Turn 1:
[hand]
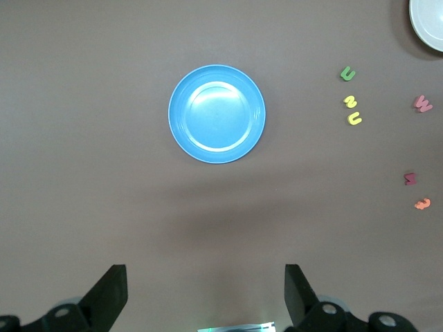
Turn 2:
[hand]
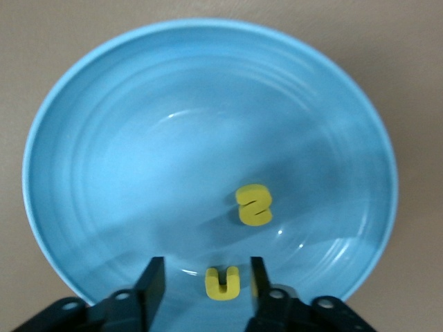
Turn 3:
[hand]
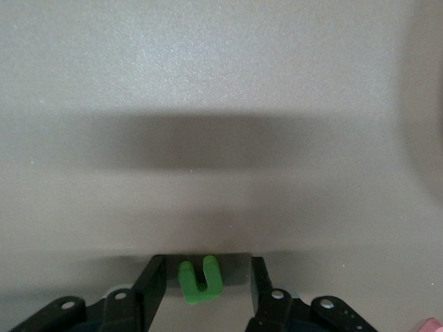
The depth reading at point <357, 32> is 131mm.
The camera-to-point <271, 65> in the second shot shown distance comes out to 125mm.
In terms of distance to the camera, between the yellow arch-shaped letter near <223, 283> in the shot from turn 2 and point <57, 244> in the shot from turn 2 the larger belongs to the yellow arch-shaped letter near <223, 283> in the shot from turn 2.
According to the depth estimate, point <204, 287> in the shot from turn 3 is 151mm from the camera.
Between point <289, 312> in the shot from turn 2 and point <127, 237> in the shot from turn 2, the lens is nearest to point <289, 312> in the shot from turn 2.
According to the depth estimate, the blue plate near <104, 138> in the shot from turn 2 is 146mm from the camera.
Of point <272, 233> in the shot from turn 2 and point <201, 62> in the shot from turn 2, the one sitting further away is point <272, 233> in the shot from turn 2.
